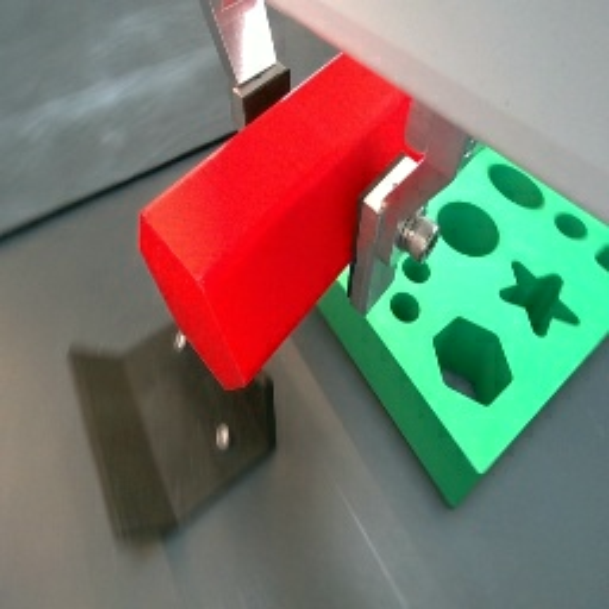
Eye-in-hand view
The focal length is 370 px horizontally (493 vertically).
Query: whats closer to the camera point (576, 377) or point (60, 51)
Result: point (576, 377)
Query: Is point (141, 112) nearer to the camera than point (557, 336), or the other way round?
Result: point (557, 336)
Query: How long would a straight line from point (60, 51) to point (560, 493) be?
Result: roughly 53.7cm
